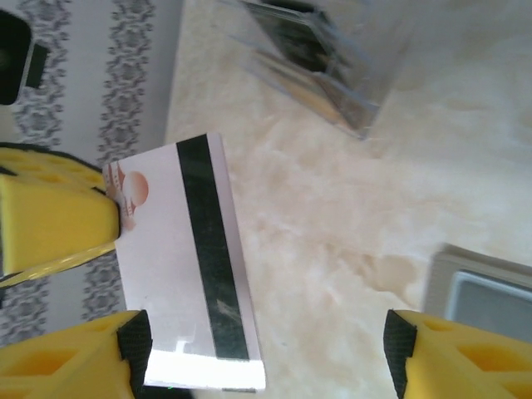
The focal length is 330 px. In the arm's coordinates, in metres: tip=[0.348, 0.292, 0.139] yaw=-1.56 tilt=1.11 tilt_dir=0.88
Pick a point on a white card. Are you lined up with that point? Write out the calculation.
White card: pixel (191, 274)
Going straight down, the gripper lands at: (470, 296)
Offset right in the image: about -0.025 m
Offset up in the image: about 0.014 m
Image right, in the arm's axes = (cos(yaw), sin(yaw)) = (cos(-1.56), sin(-1.56)) = (0.011, -1.000)
Image up, in the arm's axes = (-sin(yaw), cos(yaw)) = (1.000, 0.011)
Move = offset right * image right + offset up * image up = -0.025 * (0.011, -1.000) + 0.014 * (1.000, 0.011) = (0.014, 0.025) m
Target = tip + move = (0.348, 0.292) + (0.014, 0.025) = (0.362, 0.317) m
Length of the move = sqrt(0.014^2 + 0.025^2) = 0.029 m
Lined up (within 0.02 m)? 0.029 >= 0.02, so no
